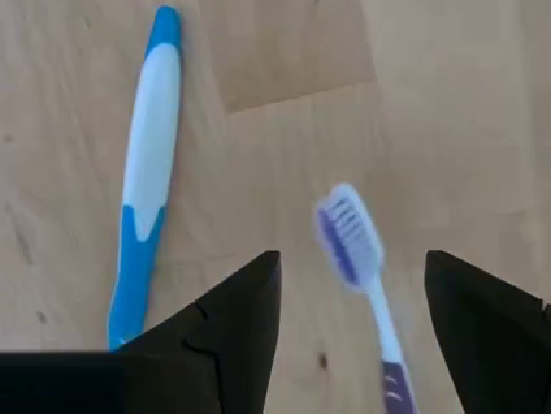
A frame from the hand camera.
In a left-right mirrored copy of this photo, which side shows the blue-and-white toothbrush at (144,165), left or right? right
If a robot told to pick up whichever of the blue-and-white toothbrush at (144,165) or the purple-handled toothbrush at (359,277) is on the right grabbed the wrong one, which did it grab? the blue-and-white toothbrush
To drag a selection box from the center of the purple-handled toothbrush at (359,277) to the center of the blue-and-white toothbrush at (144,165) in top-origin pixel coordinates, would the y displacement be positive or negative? negative
